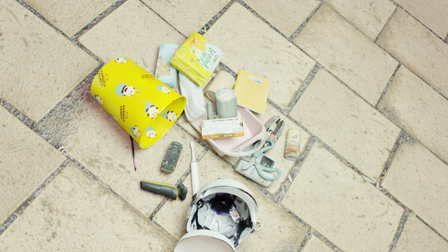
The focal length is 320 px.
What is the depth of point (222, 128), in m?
1.162
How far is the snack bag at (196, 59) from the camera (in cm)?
127.0
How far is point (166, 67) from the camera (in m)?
1.236
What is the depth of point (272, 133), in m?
1.247
